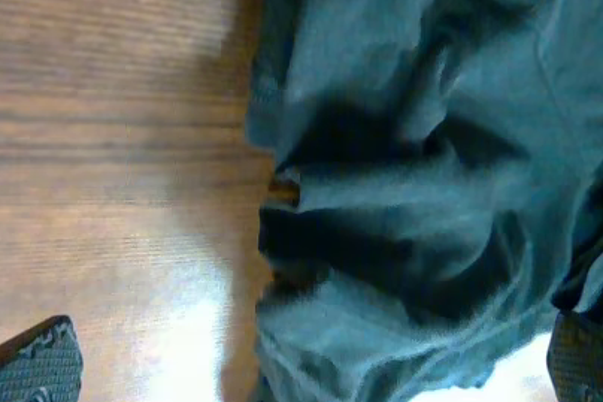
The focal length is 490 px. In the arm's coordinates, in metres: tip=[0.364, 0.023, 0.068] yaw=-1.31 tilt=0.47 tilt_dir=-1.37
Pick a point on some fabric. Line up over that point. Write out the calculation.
Fabric: pixel (536, 174)
Where the gripper would land: (204, 169)
Offset right in the image ≈ 0.159 m
Offset up in the image ≈ -0.037 m
Image right, in the arm's axes = (cos(yaw), sin(yaw)) = (cos(-1.31), sin(-1.31)) = (0.258, -0.966)
Image up, in the arm's axes = (-sin(yaw), cos(yaw)) = (0.966, 0.258)
Move = offset right × image right + offset up × image up = 0.159 × (0.258, -0.966) + (-0.037) × (0.966, 0.258) = (0.005, -0.163) m
New position = tip + move = (0.364, 0.023) + (0.005, -0.163) = (0.369, -0.140) m
Length of the move = √(0.005² + (-0.163)²) = 0.163 m
Lined up already (within 0.02 m)? 0.163 ≥ 0.02, so no
